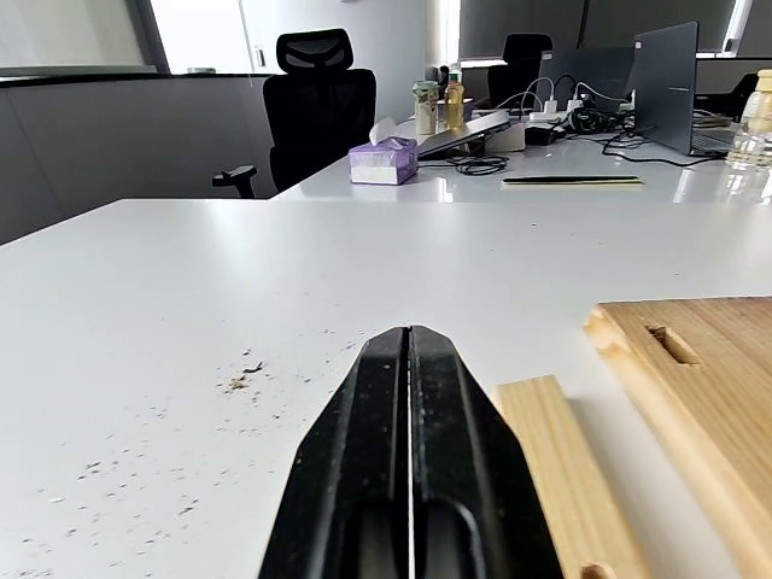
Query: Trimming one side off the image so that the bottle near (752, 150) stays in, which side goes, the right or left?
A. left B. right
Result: A
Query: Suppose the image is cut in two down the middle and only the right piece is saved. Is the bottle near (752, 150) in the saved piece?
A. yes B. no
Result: A
